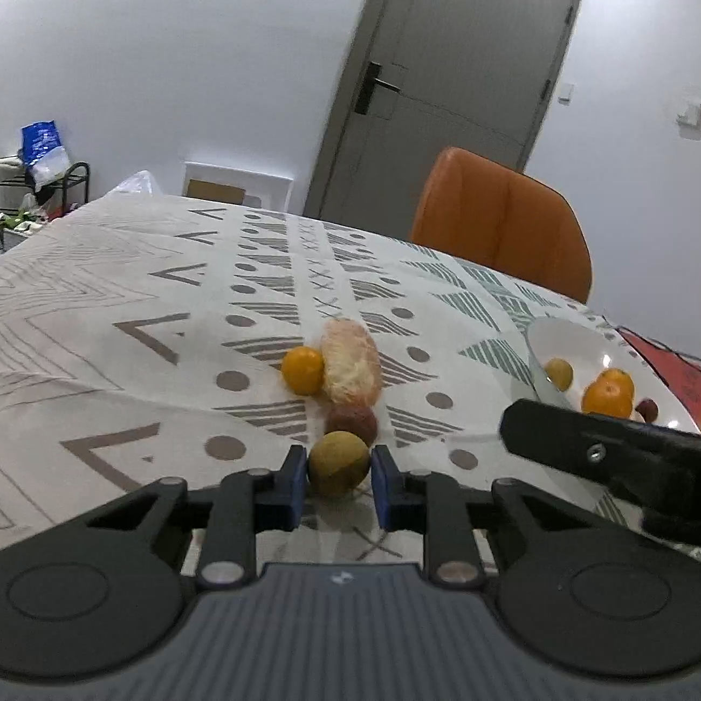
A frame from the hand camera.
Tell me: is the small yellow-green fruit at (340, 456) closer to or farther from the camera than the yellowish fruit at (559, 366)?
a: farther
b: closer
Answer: b: closer
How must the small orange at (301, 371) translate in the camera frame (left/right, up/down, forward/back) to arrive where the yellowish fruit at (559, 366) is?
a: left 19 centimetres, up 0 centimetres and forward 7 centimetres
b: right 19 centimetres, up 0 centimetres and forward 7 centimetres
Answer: b: right 19 centimetres, up 0 centimetres and forward 7 centimetres
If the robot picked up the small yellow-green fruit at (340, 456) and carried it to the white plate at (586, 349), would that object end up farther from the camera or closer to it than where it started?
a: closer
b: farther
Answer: b: farther
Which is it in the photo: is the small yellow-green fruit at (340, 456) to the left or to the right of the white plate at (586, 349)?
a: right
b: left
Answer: b: left
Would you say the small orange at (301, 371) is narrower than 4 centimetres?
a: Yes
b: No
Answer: a: Yes
